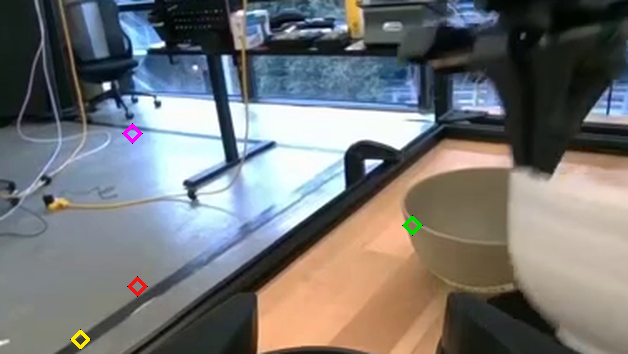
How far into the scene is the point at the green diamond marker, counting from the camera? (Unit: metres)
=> 0.4
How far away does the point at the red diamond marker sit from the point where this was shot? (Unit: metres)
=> 2.1
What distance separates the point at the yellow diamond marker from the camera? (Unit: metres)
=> 1.8
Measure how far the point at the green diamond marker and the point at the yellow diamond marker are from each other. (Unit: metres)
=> 1.7
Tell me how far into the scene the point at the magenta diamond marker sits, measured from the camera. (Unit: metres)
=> 4.0
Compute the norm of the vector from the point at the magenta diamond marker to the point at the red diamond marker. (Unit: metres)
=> 2.2
